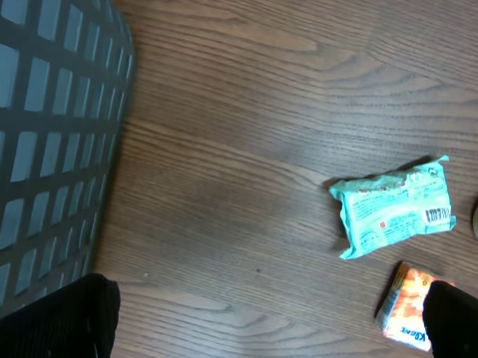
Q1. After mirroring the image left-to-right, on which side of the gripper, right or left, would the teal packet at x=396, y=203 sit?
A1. left

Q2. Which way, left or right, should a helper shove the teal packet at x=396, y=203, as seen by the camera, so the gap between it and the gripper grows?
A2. right

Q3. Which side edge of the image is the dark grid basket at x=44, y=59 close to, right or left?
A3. left

